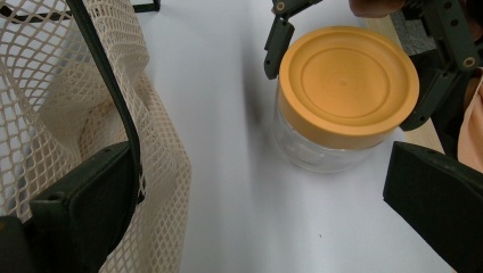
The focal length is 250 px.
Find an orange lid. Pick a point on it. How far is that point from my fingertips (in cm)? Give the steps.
Where the fingertips would meet: at (262, 153), depth: about 11.4 cm
Orange lid: at (349, 83), depth: about 14.9 cm
Ahead = object depth - fingertip depth = 14.9 - 11.4 = 3.5 cm
Right of the fingertips: about 5.5 cm
Down from the fingertips: about -4.0 cm
Distance = sqrt(ahead^2 + right^2 + down^2) = sqrt(3.5^2 + 5.5^2 + (-4.0)^2) = 7.6 cm
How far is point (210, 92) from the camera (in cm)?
25.3
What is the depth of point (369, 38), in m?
0.154
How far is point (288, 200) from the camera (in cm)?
20.4
